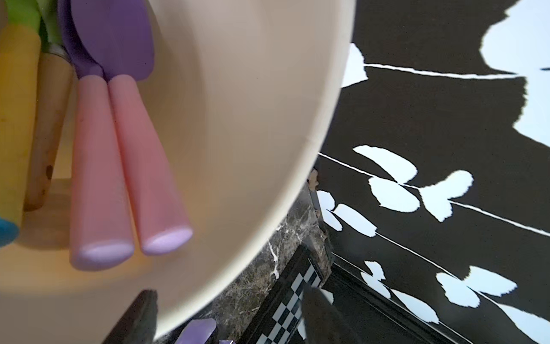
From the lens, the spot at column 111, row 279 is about 12 cm away.
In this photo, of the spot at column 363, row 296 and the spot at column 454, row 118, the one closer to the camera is the spot at column 454, row 118.
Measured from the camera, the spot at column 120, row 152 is 14 cm away.
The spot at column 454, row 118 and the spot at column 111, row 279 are 37 cm apart.
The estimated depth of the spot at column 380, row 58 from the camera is 35 cm.
